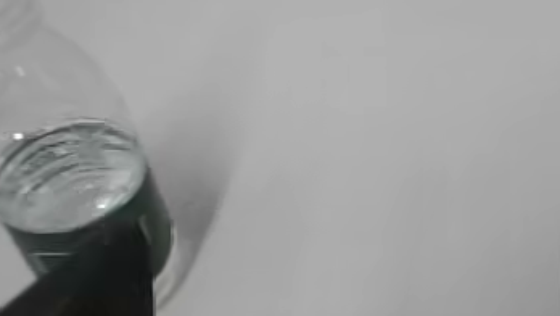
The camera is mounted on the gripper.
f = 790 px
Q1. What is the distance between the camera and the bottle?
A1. 0.28 metres.

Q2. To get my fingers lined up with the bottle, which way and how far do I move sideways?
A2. Left: 0.11 metres.

